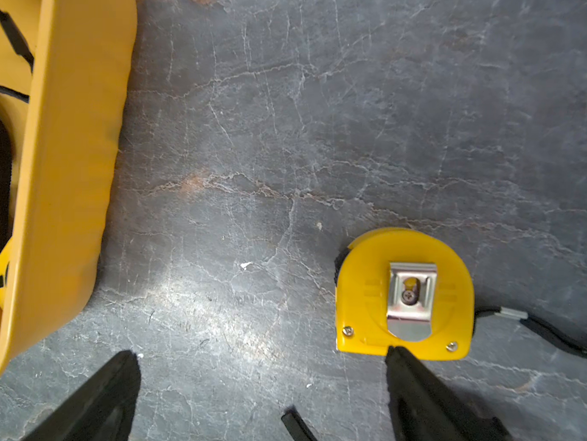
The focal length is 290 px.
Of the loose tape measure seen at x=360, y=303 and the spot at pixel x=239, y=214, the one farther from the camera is the spot at pixel x=239, y=214.
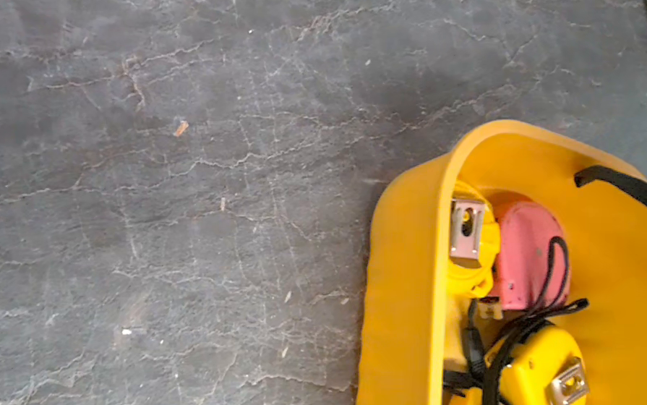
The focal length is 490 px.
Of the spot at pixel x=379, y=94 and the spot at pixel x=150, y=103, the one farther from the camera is the spot at pixel x=379, y=94.
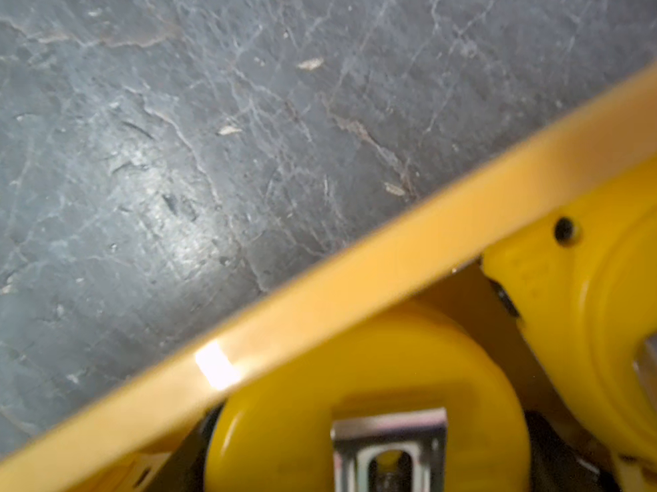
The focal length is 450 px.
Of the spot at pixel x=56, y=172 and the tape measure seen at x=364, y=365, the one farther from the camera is the spot at pixel x=56, y=172.
